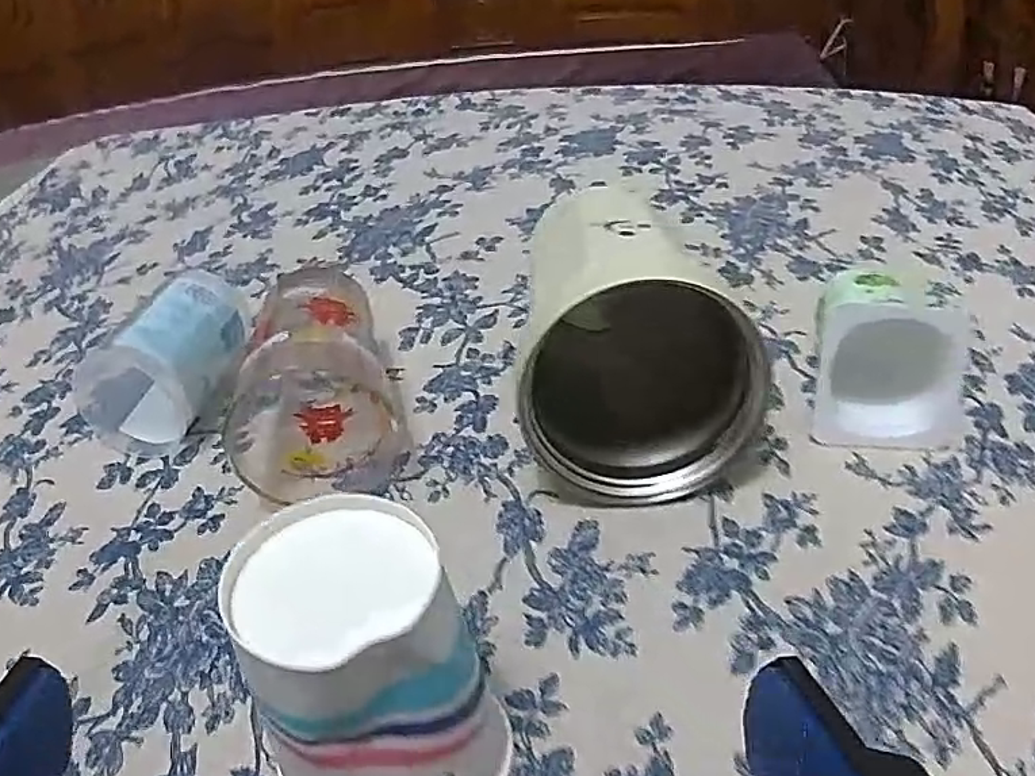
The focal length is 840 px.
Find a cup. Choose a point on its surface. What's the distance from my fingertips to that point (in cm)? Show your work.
Where the fingertips would meet: at (414, 666), depth ≈ 12.9 cm
Cup: at (386, 737), depth ≈ 18.4 cm
Forward = object depth − fingertip depth = 18.4 − 12.9 = 5.5 cm
Right of the fingertips ≈ -0.6 cm
Down from the fingertips ≈ 3.3 cm
Total distance = √(forward² + right² + down²) = √(5.5² + (-0.6)² + 3.3²) = 6.4 cm
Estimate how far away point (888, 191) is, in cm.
47.2
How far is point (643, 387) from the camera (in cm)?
31.1
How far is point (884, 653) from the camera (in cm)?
23.1
